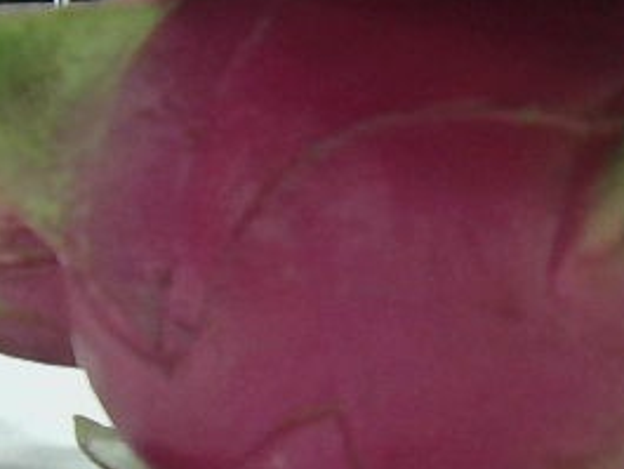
<question>Find out if the spot at x=104, y=229 is farther than 30 centimetres from the camera
(yes/no)</question>
<answer>no</answer>
<question>How far are the spot at x=104, y=229 and the spot at x=413, y=253 from each other?</question>
<answer>3.4 centimetres</answer>
<question>Camera distance of the spot at x=500, y=427?</question>
<answer>10.3 centimetres</answer>
<question>What distance separates the spot at x=413, y=253 from the camera?</question>
<answer>10.1 centimetres</answer>
